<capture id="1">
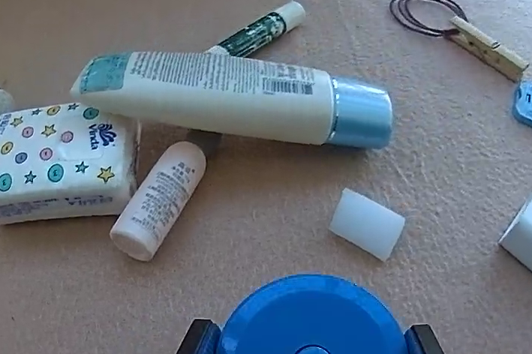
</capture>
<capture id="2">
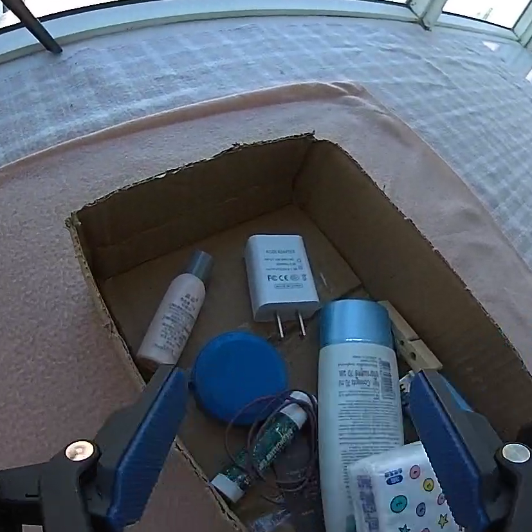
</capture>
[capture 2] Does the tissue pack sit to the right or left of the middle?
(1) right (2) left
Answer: 1
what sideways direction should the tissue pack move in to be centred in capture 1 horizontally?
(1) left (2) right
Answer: 2
